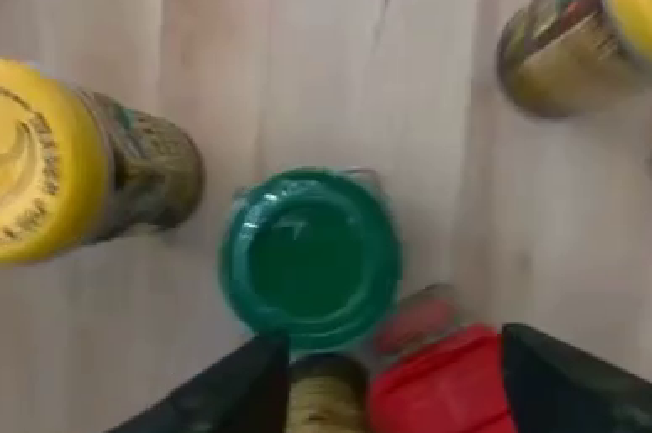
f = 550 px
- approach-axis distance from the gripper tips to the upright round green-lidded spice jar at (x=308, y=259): 3 cm.
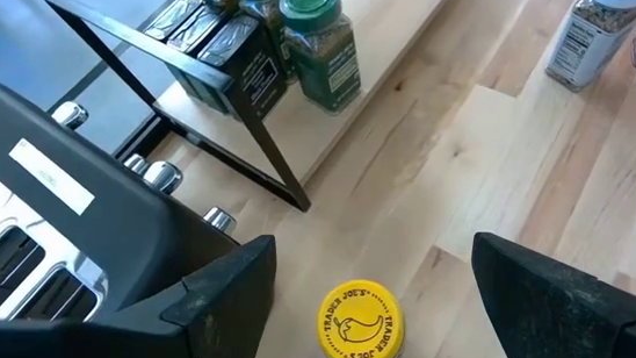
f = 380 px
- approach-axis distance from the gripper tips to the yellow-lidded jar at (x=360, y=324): 7 cm.
